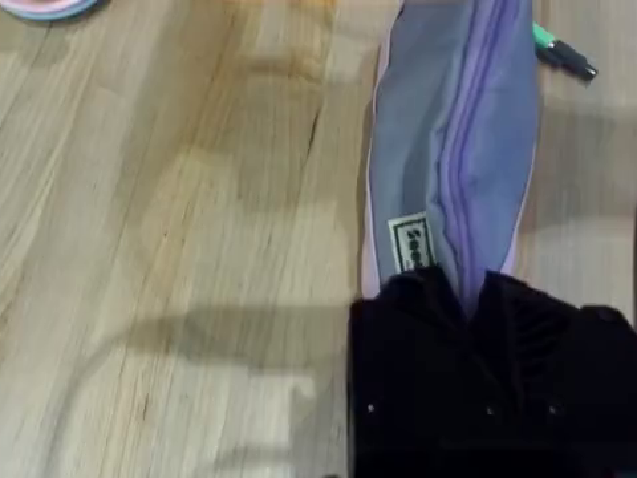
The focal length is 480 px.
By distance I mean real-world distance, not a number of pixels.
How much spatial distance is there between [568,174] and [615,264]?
58 millimetres

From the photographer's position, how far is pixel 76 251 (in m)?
0.268

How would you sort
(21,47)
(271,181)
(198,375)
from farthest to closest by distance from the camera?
1. (21,47)
2. (271,181)
3. (198,375)

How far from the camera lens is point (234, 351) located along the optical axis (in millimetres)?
255

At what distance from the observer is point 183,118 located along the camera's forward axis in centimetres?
28.9

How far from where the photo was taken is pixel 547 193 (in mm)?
280

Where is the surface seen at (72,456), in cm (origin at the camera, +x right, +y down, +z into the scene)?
(-12.1, 10.7, 24.1)

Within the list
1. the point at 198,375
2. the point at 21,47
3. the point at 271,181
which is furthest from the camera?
the point at 21,47

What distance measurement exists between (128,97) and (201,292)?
127 millimetres

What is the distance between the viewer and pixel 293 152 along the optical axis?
0.284 meters

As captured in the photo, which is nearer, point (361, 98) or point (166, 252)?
point (166, 252)

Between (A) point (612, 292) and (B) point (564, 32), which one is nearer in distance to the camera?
(A) point (612, 292)

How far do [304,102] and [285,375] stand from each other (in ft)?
0.520

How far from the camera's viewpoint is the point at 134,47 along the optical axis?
301mm

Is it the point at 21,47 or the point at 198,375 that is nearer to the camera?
the point at 198,375

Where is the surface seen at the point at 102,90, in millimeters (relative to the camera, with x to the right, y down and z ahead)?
(-128, -88, 293)

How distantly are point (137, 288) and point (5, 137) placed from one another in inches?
4.73

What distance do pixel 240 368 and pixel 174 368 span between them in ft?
0.112

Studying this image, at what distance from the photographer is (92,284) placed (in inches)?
10.37

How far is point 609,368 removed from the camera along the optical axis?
0.109 m

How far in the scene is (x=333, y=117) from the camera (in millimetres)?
290

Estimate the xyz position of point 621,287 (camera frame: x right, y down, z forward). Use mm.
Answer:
(171, 27, 266)

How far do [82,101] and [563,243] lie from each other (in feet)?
0.958
